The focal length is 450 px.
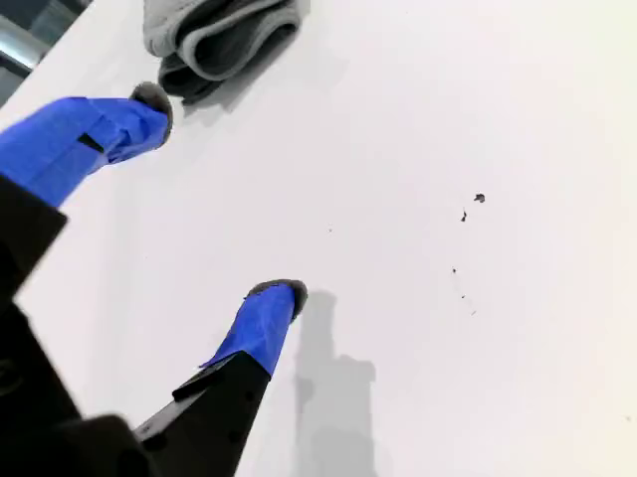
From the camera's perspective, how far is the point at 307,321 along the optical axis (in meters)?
0.184

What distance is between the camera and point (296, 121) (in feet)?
0.720

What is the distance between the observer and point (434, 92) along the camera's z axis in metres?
0.181

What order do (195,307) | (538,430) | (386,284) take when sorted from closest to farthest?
(538,430), (386,284), (195,307)

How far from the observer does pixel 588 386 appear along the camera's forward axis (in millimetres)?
125

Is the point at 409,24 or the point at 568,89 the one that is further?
the point at 409,24

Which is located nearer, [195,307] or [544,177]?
[544,177]

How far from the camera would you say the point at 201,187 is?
24.4 centimetres

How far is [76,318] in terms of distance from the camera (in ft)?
0.887

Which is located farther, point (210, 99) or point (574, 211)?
point (210, 99)

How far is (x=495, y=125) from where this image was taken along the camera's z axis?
162 mm

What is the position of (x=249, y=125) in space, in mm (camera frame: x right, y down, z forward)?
(-39, -60, 238)

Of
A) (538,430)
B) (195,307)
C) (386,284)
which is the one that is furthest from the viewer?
(195,307)

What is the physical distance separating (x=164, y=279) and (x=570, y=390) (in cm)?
18.9

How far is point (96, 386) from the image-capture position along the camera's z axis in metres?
0.241

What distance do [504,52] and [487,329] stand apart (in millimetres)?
102

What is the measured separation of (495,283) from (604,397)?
0.043 m

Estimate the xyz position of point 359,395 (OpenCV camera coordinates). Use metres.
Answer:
(0.014, 0.057, 0.163)

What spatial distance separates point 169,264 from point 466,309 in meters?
0.156

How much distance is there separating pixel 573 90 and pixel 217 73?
0.570 feet

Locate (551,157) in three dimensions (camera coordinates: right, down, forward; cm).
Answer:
(7.5, -2.6, 14.8)

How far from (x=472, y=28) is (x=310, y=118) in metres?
0.079

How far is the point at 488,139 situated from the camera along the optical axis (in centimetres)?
16.2
